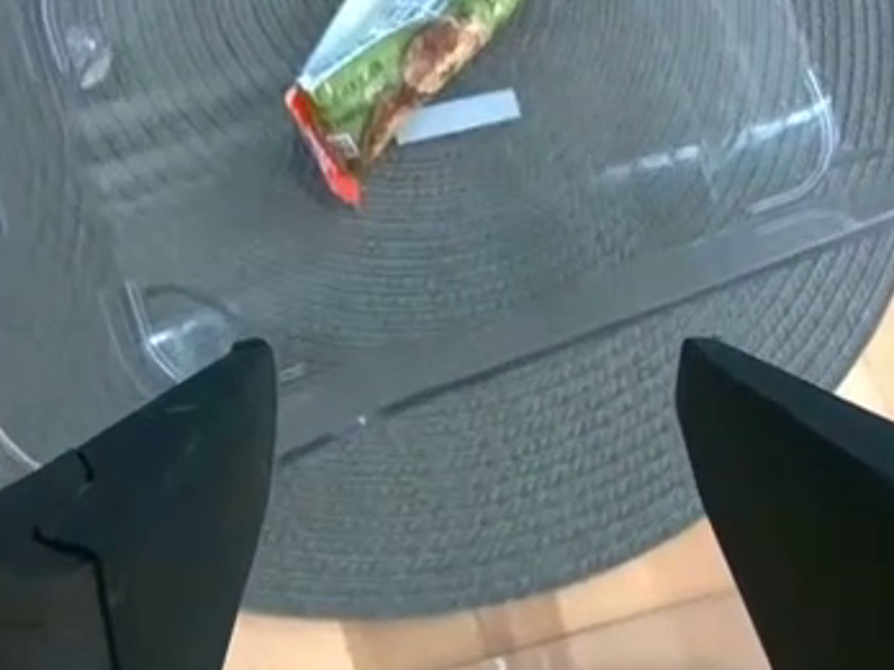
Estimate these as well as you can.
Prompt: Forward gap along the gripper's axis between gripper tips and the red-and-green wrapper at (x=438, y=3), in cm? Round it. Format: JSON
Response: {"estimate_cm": 14}

